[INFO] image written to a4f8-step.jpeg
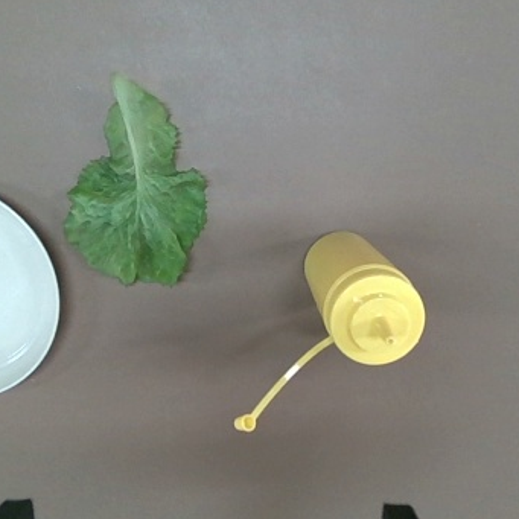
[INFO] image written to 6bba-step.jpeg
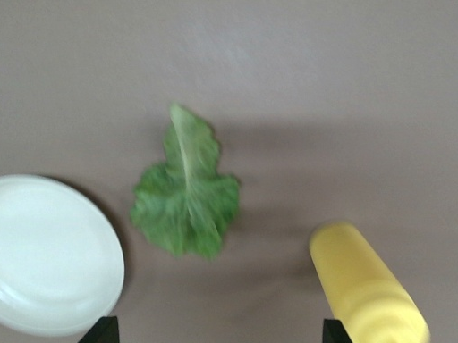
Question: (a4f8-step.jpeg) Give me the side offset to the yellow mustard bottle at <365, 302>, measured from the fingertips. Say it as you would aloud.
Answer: eight centimetres right

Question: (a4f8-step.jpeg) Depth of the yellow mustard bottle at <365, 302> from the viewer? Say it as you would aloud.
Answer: thirty-seven centimetres

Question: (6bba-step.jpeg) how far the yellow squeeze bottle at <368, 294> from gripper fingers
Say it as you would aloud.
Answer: fifteen centimetres

